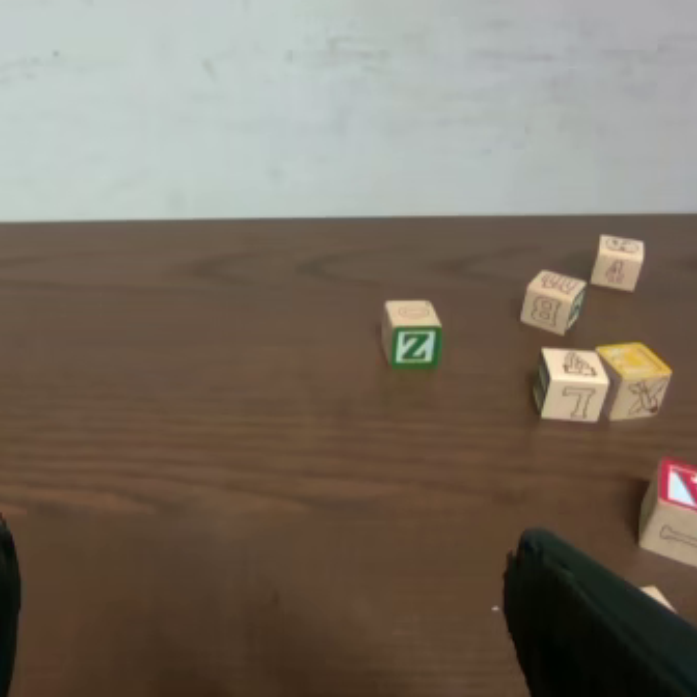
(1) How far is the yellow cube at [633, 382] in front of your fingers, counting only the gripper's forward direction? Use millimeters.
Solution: 237
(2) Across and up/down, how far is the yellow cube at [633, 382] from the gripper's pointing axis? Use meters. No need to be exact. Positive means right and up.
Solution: [+0.20, -0.11]
